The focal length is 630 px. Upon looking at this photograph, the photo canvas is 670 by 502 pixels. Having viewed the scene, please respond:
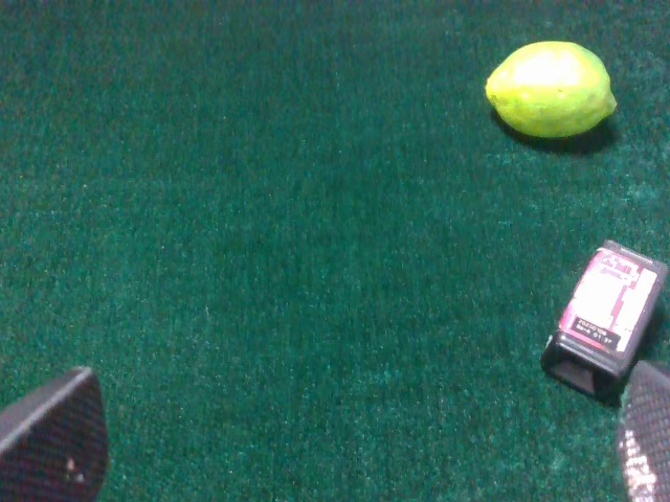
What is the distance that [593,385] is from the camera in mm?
359

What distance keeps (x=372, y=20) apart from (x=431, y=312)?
0.271 metres

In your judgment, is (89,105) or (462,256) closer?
(462,256)

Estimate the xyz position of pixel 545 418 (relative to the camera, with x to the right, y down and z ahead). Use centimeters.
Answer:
(11.7, 9.3, 36.5)

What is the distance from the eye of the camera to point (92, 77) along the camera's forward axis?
490mm

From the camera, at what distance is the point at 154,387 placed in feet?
1.203

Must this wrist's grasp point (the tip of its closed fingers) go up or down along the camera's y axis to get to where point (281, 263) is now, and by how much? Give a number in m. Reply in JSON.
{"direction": "up", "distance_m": 0.025}

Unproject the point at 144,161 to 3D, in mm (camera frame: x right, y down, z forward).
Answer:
(-138, -66, 451)

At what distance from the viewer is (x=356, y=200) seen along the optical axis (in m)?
0.440

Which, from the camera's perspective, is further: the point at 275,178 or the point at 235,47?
the point at 235,47

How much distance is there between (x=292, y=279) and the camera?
406mm

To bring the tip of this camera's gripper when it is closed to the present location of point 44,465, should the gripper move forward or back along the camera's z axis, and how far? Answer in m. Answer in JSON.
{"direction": "back", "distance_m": 0.023}

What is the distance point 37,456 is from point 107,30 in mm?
489

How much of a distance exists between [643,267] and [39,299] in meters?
0.360

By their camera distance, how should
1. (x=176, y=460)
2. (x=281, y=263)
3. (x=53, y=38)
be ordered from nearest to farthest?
(x=176, y=460), (x=281, y=263), (x=53, y=38)

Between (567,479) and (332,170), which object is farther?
(332,170)

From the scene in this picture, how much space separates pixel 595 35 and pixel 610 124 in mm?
98

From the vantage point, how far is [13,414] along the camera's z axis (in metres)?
0.101

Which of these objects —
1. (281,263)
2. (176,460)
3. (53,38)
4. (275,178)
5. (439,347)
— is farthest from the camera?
(53,38)

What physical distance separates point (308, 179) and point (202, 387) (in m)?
0.163

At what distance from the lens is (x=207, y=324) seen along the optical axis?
38.8 centimetres

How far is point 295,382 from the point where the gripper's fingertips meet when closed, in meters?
0.253

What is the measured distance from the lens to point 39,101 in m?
0.476

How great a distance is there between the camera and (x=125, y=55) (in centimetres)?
50.3

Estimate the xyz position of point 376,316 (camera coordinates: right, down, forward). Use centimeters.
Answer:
(2.2, 3.8, 39.5)

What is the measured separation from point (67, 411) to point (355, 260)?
313 mm

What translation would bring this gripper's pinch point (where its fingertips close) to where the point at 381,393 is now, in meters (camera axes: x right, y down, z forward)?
(0.020, 0.050, 0.245)
